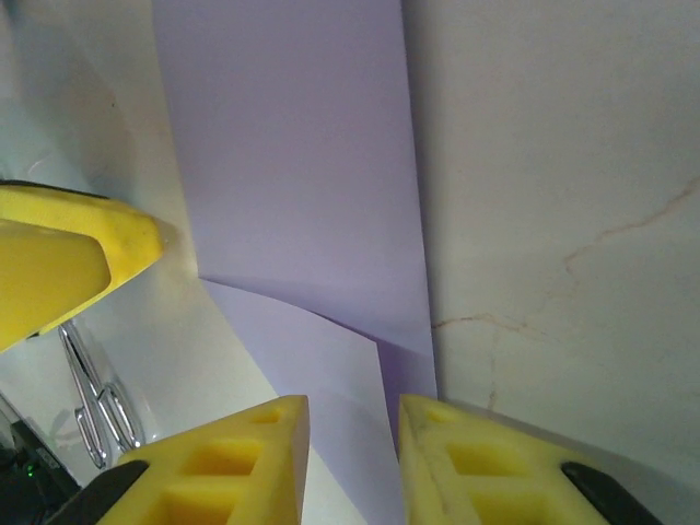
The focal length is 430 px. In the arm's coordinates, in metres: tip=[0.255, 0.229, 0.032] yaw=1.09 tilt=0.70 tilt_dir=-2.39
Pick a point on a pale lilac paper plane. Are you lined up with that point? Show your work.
Pale lilac paper plane: pixel (288, 92)
Where the gripper would land if it went straight down: (405, 378)
Gap right in the image ≈ -0.038 m
Gap up in the image ≈ 0.071 m
Image right, in the arm's axes = (cos(yaw), sin(yaw)) = (cos(1.09), sin(1.09)) = (0.462, 0.887)
Image up, in the arm's axes = (-sin(yaw), cos(yaw)) = (-0.887, 0.462)
Move = gap right × image right + gap up × image up = -0.038 × (0.462, 0.887) + 0.071 × (-0.887, 0.462) = (-0.081, -0.001) m
Target = tip + move = (0.255, 0.229) + (-0.081, -0.001) = (0.174, 0.228) m
Length of the move = √((-0.081)² + (-0.001)²) = 0.081 m
Lined up (within 0.02 m)? 0.081 ≥ 0.02, so no
